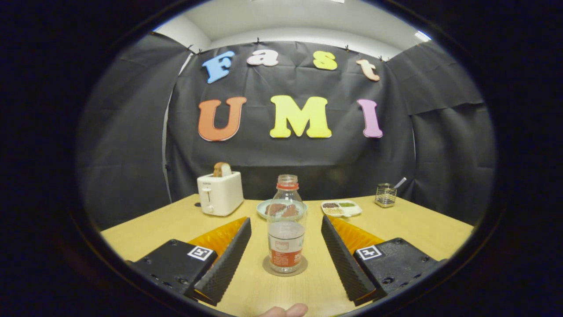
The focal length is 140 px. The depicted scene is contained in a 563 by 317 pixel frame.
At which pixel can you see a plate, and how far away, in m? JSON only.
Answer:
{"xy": [263, 205], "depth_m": 0.599}

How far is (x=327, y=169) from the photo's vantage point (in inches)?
29.49

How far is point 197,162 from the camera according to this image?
28.93 inches

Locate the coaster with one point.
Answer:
(286, 273)

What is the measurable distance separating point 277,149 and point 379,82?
3.340ft

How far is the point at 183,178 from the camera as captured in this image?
746 millimetres

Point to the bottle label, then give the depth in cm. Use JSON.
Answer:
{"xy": [286, 248], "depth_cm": 18.6}

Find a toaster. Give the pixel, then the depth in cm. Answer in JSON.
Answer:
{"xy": [220, 193], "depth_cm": 46.4}

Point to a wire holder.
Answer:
(385, 195)

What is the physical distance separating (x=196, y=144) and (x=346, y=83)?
1075 mm

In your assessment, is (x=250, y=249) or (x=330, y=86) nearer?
(x=250, y=249)

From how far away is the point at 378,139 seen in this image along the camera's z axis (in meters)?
0.77

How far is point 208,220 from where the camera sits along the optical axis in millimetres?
424

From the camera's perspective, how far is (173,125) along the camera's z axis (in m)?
0.70

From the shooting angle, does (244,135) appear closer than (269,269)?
No

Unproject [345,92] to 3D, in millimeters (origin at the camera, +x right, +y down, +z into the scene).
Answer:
(396, -542, 779)

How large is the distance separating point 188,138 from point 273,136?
1.762 ft

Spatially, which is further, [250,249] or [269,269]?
[250,249]

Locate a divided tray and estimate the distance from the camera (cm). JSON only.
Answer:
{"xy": [341, 208], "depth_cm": 52.9}

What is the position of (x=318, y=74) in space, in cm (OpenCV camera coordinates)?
(21.9, -69.6, 77.6)

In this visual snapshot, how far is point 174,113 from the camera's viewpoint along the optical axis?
0.70 metres

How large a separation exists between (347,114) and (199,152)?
92.2cm

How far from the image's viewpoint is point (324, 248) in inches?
11.18
